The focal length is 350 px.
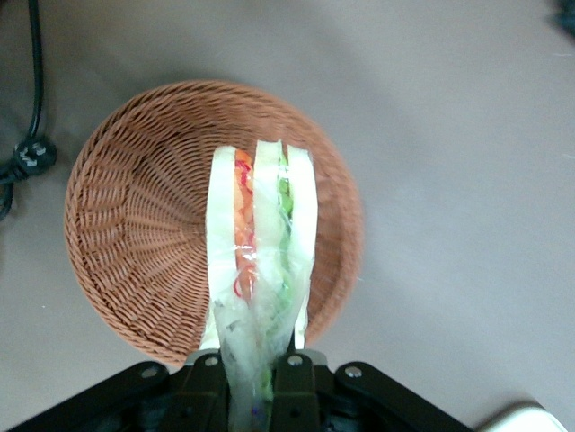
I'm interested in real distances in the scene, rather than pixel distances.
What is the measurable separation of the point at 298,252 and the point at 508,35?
0.353 meters

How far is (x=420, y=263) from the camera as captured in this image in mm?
390

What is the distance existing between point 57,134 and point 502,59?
471 mm

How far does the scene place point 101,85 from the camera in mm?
366

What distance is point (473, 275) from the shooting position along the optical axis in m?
0.390

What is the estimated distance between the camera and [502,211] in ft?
1.228

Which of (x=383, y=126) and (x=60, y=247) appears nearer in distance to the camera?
(x=383, y=126)

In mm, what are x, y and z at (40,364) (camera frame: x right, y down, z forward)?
(-315, 181, 439)

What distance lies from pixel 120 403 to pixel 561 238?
0.445 meters

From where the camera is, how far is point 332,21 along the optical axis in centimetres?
34.4

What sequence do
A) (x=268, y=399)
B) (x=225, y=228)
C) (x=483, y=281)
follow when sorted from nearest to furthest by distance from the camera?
1. (x=268, y=399)
2. (x=225, y=228)
3. (x=483, y=281)

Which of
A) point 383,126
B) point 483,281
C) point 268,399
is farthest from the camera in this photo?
point 483,281

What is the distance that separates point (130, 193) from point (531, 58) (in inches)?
17.04

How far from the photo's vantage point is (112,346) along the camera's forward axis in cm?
42.9

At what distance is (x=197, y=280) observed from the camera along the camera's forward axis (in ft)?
1.302

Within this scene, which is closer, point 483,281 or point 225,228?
point 225,228

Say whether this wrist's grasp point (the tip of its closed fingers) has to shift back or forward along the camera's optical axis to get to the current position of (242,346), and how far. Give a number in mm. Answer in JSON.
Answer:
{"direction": "back", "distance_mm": 45}

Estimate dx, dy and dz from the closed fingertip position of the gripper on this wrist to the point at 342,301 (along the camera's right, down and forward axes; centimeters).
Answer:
(6.4, 2.8, 18.0)

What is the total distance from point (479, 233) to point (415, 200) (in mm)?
81

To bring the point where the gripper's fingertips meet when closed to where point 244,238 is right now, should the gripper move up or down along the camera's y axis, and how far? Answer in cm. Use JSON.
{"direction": "up", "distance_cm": 4.5}

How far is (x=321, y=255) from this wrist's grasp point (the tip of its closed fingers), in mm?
213

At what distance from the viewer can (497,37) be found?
34.1 cm

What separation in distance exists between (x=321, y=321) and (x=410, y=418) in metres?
0.267

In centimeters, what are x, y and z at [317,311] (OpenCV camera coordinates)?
(2.8, 9.2, 35.2)

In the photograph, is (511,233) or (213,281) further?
(511,233)

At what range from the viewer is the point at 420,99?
355 mm

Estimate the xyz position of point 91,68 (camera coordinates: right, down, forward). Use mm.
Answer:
(-208, -159, 363)
